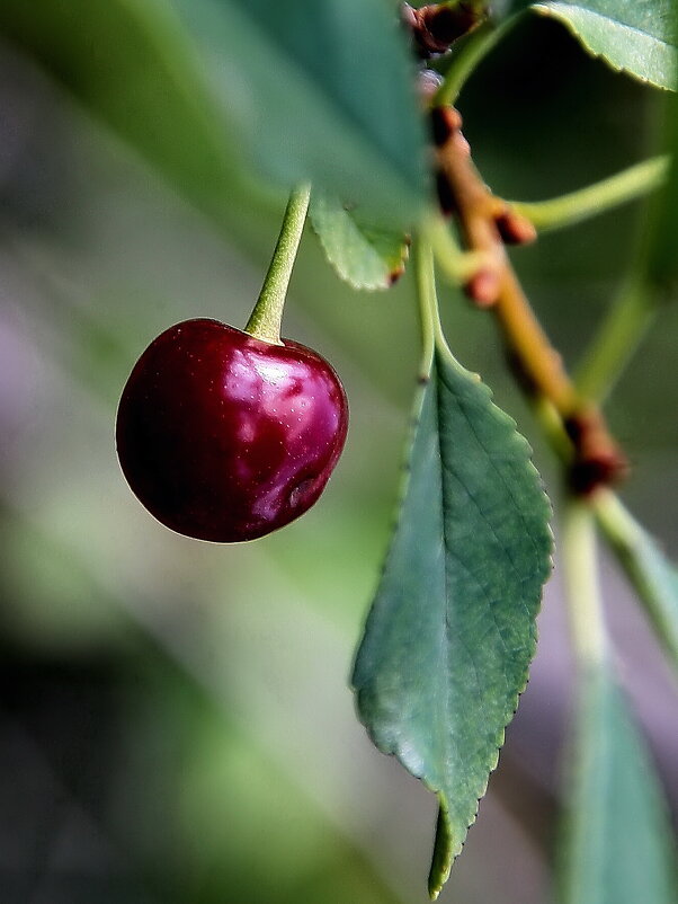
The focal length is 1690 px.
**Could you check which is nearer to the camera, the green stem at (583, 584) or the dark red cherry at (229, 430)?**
The dark red cherry.

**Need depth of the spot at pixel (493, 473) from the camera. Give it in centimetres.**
13.6 centimetres.

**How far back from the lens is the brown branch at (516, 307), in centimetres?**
15.6 centimetres.

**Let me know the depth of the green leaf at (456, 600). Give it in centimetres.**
13.3 centimetres.

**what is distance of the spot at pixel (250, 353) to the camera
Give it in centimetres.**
13.2 centimetres.

